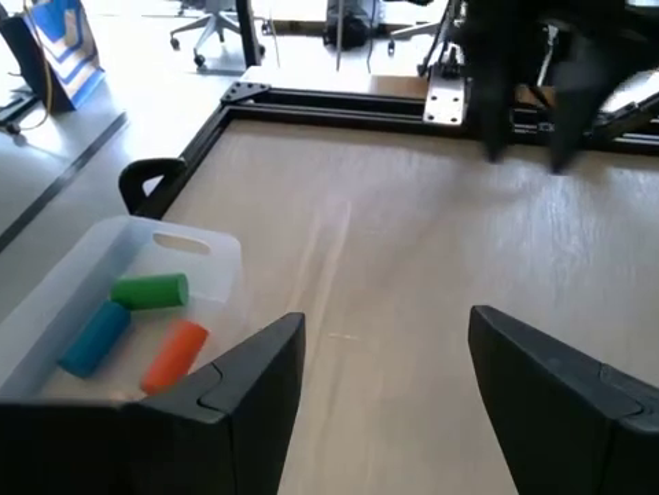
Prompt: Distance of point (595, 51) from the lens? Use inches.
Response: Approximately 10in.

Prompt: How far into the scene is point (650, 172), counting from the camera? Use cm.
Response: Approximately 53cm.

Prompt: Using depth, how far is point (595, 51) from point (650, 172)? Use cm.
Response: Approximately 37cm.

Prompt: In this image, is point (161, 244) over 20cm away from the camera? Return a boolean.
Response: True

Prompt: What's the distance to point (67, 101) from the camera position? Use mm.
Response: Approximately 2463mm.

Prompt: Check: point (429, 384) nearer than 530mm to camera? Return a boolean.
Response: True

